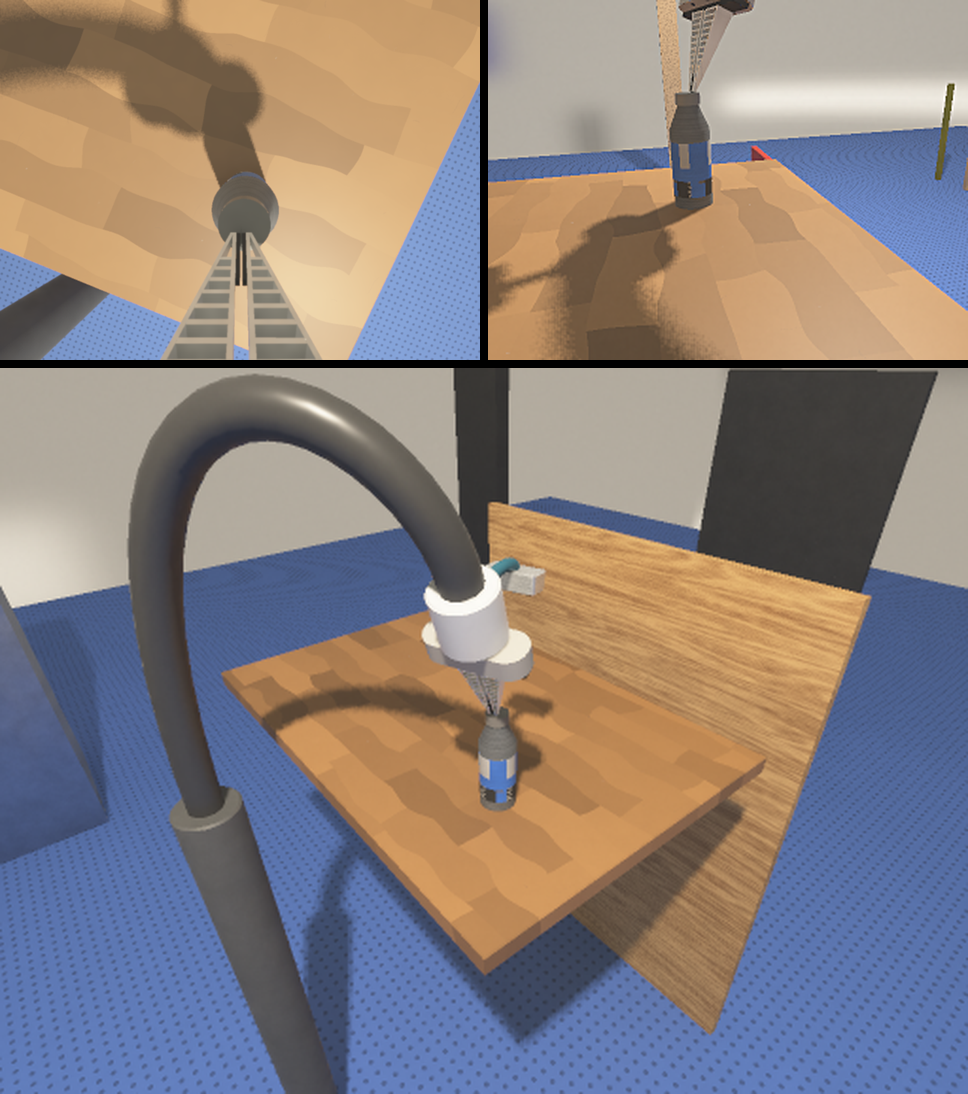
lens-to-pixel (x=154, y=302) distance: 29.7 centimeters
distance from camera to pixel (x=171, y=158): 28.4 centimeters
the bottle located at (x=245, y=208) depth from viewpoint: 14.5 centimeters
